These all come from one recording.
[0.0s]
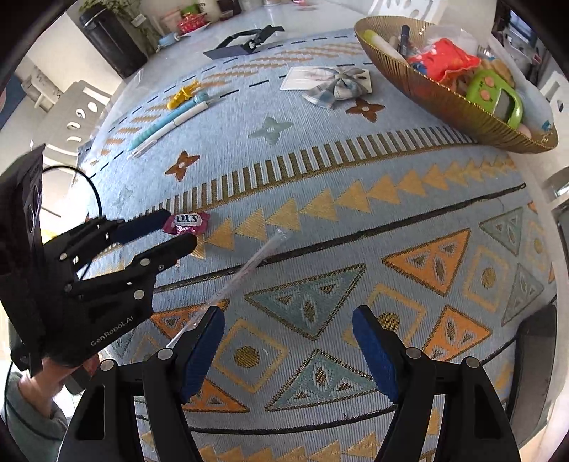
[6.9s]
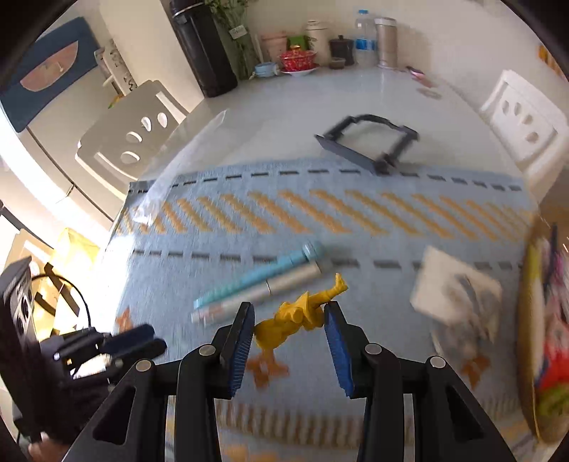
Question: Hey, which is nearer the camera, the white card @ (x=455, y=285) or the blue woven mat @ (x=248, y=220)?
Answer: white card

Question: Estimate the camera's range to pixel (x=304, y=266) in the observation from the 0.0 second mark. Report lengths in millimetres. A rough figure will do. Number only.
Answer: 151

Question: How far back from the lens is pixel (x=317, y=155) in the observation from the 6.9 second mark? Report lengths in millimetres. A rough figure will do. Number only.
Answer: 282

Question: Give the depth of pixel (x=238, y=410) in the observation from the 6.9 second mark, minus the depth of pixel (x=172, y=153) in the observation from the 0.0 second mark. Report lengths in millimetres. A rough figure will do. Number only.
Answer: -57

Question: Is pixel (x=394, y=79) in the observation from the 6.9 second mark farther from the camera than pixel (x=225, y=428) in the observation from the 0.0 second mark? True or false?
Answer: true

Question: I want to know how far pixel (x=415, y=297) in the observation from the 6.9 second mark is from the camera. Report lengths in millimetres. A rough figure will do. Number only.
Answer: 170

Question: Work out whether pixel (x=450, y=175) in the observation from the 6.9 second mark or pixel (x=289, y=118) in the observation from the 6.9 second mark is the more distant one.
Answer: pixel (x=289, y=118) in the observation from the 6.9 second mark

